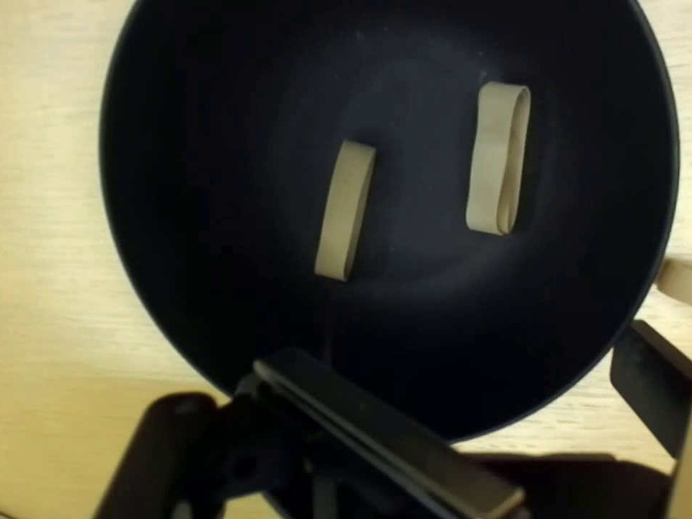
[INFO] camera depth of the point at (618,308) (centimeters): 15.6
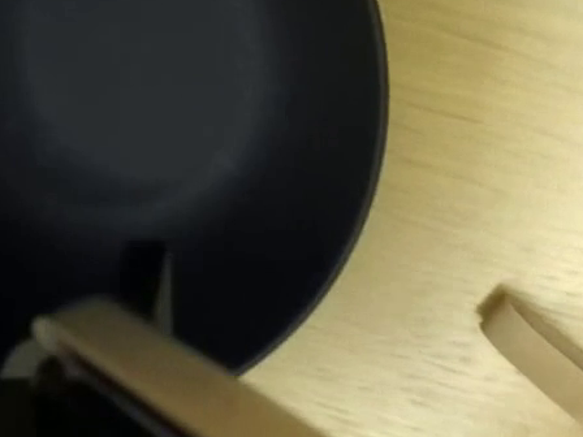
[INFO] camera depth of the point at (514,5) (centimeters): 26.9
